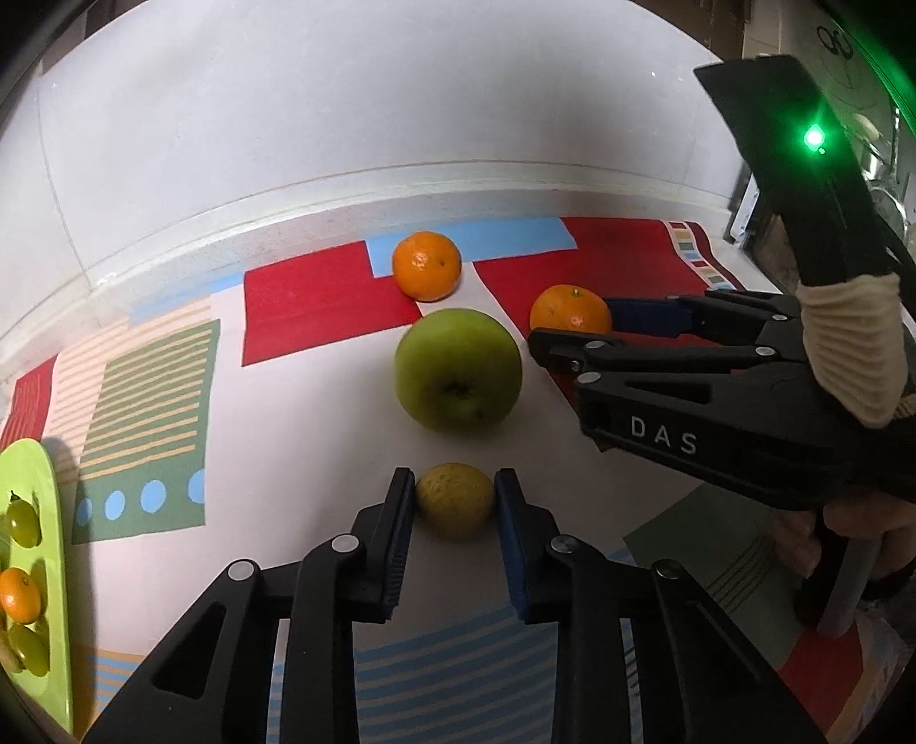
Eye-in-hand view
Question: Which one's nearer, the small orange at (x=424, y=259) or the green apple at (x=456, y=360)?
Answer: the green apple

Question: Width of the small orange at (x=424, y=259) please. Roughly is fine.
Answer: 38 mm

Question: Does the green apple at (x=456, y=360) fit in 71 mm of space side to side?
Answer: yep

